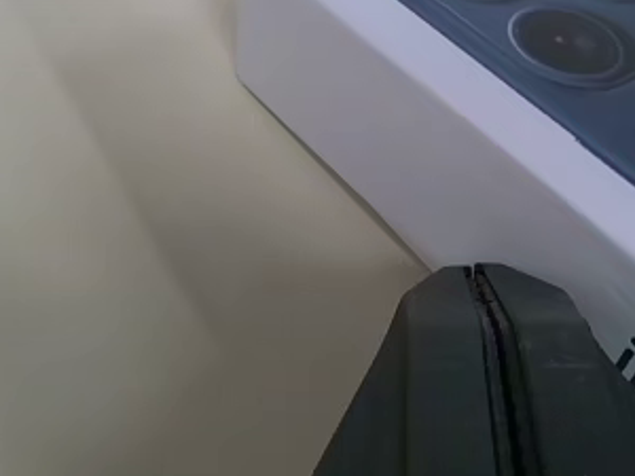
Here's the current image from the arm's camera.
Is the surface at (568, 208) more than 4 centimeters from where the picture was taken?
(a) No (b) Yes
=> (b)
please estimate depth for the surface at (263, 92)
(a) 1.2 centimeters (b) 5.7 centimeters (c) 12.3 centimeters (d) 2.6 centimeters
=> (c)
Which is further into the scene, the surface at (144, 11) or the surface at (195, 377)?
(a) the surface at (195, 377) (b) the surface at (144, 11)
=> (b)
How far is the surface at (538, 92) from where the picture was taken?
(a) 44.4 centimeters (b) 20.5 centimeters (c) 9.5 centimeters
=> (c)
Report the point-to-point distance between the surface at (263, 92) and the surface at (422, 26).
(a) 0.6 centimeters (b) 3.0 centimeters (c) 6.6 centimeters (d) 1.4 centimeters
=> (b)
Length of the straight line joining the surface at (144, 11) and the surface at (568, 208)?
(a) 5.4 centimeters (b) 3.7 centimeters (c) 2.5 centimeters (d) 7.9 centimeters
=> (d)
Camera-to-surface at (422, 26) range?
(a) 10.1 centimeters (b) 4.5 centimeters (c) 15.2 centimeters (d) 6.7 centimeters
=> (a)
